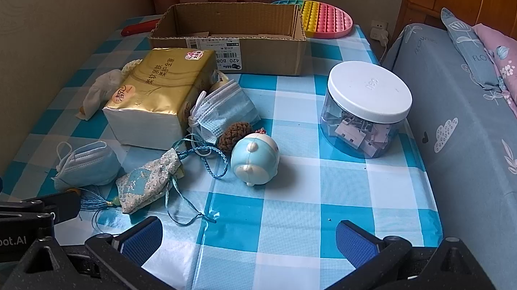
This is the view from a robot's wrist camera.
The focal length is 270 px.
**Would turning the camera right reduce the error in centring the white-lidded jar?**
Yes

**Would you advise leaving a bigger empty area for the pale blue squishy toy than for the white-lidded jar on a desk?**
No

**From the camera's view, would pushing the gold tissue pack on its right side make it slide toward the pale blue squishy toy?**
No

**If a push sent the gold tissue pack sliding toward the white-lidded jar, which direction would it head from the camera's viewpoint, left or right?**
Right

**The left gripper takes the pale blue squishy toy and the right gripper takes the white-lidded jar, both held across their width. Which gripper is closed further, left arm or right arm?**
Left arm

